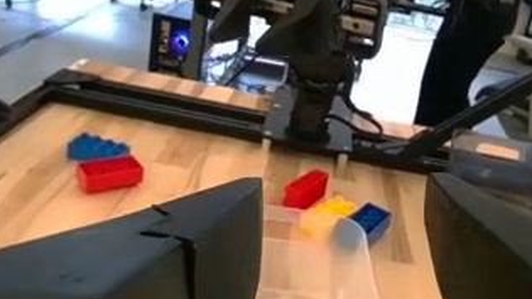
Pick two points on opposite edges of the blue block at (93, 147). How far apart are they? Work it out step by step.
Real size ≈ 6.7 cm
Edge pixels: (68, 147), (127, 147)
Size in the image = 127 − 68 = 59 px
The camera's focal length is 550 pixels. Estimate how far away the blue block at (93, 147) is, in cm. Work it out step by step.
Distance = focal length × real size / size in the image = 550 × 6.7 / 59 = 62.5 cm
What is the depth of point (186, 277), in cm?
6.6
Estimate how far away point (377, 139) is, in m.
0.803
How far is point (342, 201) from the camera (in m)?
0.625
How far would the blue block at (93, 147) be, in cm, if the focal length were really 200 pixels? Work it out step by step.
Distance = focal length × real size / size in the image = 200 × 6.7 / 59 = 22.7 cm
